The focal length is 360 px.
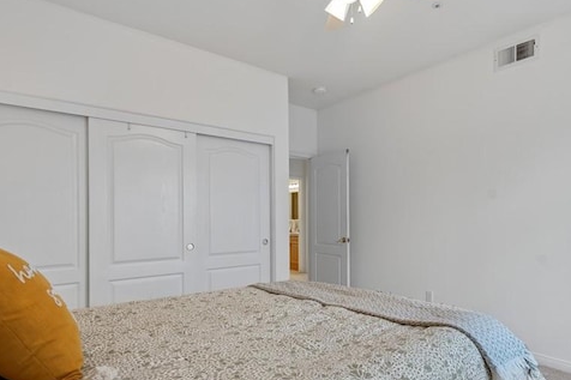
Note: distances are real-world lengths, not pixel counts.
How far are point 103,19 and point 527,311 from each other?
13.3 ft

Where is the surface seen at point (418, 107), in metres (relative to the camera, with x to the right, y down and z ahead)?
(1.41, -0.87, 3.69)

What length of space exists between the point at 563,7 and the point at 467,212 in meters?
1.72

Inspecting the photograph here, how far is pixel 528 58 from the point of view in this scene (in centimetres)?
280

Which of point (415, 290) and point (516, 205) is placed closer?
point (516, 205)

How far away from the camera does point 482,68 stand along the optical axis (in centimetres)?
312

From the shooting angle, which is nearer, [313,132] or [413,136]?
[413,136]

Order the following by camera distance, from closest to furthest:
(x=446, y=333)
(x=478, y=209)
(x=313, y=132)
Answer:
(x=446, y=333) → (x=478, y=209) → (x=313, y=132)

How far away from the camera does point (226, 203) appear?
3.55 m

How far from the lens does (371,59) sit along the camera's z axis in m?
3.44

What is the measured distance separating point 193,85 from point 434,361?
9.87 ft

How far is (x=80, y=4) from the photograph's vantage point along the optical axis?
9.12 feet

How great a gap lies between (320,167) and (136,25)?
8.23 feet

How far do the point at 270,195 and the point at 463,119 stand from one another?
6.73 feet

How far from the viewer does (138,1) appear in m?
2.71

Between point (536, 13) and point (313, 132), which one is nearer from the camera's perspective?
point (536, 13)

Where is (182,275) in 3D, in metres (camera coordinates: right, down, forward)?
(-0.89, 0.76, 3.22)

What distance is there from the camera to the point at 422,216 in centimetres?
356

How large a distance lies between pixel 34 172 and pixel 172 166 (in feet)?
3.07

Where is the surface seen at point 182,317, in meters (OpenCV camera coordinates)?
(-0.44, 0.56, 1.57)

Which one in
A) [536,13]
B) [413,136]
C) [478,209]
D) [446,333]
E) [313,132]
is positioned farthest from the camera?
[313,132]

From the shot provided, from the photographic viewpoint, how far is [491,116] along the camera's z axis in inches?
120

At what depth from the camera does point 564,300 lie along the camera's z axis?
8.08 ft
